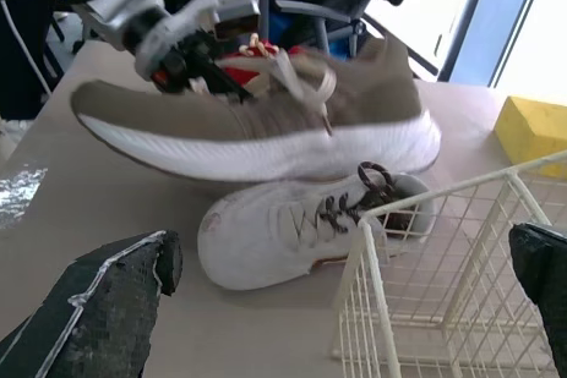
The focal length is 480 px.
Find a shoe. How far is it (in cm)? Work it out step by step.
Location: (328, 115)
Edges: (104, 142), (419, 102)
Apparent size = √((419 − 104)² + (142 − 102)²) = 318 px
Actual size ≈ 25.0 cm
Depth = focal length × actual size / apparent size = 480 × 25.0 / 318 = 37.7 cm
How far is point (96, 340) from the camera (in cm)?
7.0
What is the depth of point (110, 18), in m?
0.401
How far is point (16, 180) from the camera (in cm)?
40.2
